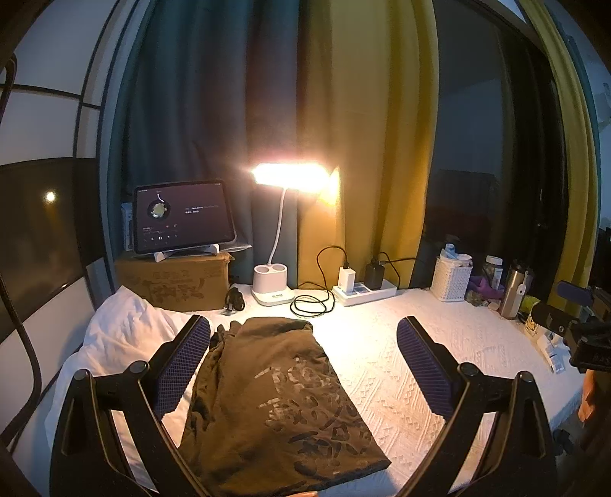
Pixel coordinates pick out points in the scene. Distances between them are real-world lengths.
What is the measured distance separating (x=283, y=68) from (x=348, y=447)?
69.7cm

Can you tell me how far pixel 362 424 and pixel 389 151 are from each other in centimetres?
61.1

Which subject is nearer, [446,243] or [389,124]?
[389,124]

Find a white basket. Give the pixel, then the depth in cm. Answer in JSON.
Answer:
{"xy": [450, 277], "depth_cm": 58.8}

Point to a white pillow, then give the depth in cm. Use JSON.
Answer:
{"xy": [122, 333], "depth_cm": 29.1}

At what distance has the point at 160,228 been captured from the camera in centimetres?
45.1

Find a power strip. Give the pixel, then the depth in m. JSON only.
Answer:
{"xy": [362, 292], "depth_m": 0.624}

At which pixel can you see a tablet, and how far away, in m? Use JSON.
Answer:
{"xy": [179, 215], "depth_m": 0.482}

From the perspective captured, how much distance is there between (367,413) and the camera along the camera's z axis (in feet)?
0.93

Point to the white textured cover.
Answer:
[401,367]

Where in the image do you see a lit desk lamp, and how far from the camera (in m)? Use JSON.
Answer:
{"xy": [270, 280], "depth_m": 0.602}

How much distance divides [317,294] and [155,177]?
567mm

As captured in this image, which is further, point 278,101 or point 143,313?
point 278,101

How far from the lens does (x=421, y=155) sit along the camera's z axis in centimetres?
50.5

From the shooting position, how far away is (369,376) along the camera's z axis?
0.36 metres

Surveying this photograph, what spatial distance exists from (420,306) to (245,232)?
52.1 cm

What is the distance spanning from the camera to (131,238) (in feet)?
1.45

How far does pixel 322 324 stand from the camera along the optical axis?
0.52 metres

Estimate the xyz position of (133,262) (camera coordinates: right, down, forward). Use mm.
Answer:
(-367, 24, 398)

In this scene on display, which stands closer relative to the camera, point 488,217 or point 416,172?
point 416,172

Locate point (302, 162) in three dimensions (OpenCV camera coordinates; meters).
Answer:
(-0.007, -0.210, 0.523)

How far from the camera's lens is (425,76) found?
41.2 cm

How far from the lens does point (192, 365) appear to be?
85mm
